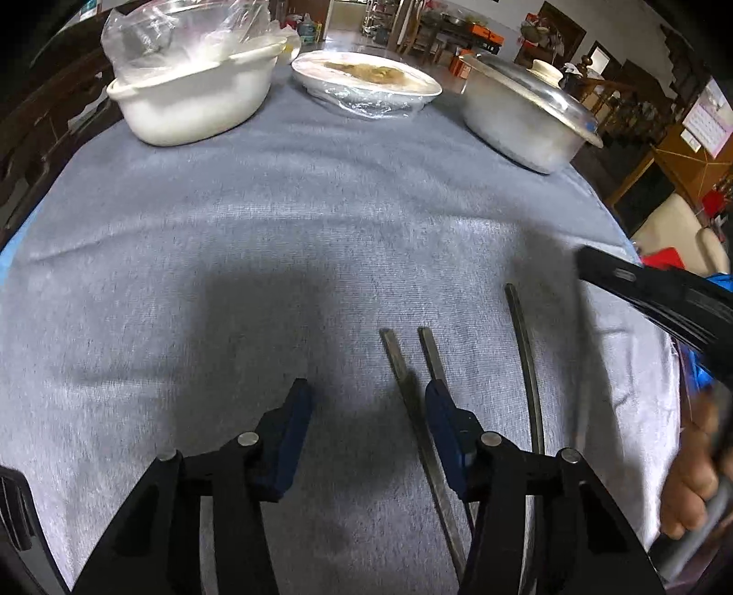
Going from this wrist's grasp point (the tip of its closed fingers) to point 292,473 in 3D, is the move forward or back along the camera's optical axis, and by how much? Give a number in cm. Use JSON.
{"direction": "back", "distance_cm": 5.3}

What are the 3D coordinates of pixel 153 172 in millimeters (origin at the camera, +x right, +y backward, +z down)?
(-177, -161, -119)

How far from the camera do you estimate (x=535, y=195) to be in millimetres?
252

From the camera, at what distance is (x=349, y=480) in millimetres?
112

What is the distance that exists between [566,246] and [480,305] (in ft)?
0.520

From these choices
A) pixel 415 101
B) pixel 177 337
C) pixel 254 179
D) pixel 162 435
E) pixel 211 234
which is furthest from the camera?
pixel 415 101

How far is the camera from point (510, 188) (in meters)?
0.242

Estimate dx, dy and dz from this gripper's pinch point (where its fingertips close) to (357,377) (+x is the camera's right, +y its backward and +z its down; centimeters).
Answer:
(-0.4, -0.2, -0.4)

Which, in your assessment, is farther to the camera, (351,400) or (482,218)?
(482,218)

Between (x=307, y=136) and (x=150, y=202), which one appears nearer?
(x=150, y=202)

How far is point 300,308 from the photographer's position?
0.141m

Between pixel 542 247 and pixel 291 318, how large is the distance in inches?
8.56

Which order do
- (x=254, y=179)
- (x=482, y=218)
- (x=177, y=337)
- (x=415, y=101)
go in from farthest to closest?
(x=415, y=101) > (x=482, y=218) > (x=254, y=179) > (x=177, y=337)

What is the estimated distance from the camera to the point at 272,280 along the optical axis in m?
0.145

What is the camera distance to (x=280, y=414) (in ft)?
0.296

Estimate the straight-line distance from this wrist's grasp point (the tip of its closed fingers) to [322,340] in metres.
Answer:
0.031

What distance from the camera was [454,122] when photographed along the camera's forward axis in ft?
0.946

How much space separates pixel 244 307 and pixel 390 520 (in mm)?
128

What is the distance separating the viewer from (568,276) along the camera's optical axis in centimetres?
20.5

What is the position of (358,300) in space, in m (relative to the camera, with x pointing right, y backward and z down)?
(-0.004, -0.150, -0.008)

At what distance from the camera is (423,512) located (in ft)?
0.361

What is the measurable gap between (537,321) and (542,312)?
0.48 inches

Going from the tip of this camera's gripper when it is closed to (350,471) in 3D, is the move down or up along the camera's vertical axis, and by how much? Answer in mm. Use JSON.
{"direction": "down", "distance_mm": 36}

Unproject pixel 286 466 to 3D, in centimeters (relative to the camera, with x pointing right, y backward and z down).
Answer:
(-2.4, -7.4, 4.6)

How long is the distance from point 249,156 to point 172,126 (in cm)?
8.4

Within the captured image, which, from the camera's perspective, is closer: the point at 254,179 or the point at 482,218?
the point at 254,179

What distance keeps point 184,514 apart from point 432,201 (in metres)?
0.227
